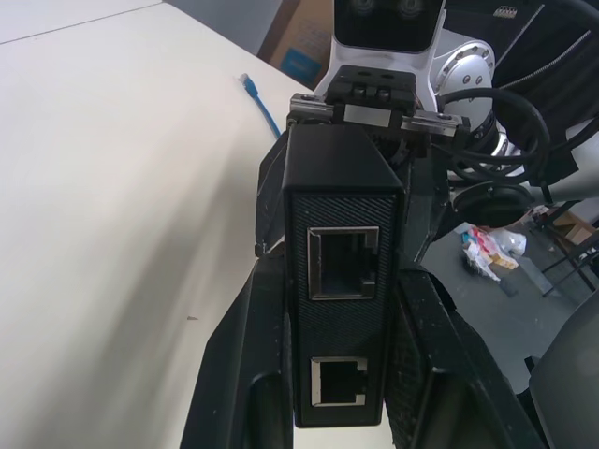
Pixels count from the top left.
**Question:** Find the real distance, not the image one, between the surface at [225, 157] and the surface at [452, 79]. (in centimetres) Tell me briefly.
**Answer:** From the surface at [225, 157] to the surface at [452, 79] it is 19.3 cm.

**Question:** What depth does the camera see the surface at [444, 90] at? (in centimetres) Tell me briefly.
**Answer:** Along the camera's viewing axis, the surface at [444, 90] is 23.5 cm out.

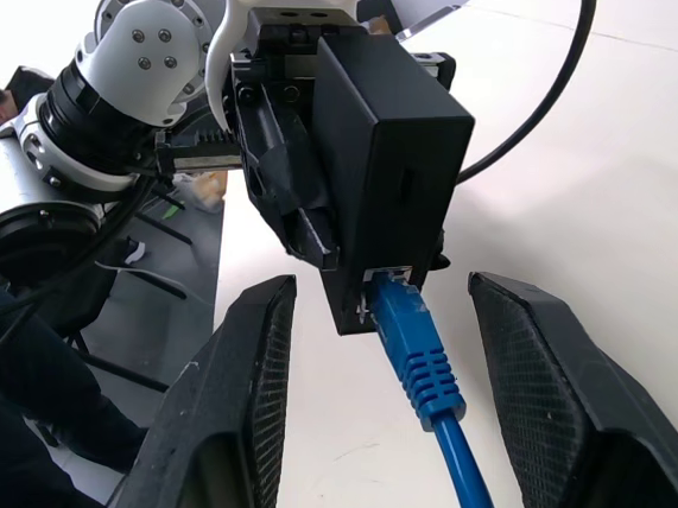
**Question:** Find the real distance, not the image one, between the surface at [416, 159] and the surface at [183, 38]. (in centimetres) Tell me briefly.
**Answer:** From the surface at [416, 159] to the surface at [183, 38] it is 16.1 cm.

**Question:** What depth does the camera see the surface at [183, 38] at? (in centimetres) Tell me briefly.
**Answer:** Along the camera's viewing axis, the surface at [183, 38] is 20.2 cm out.

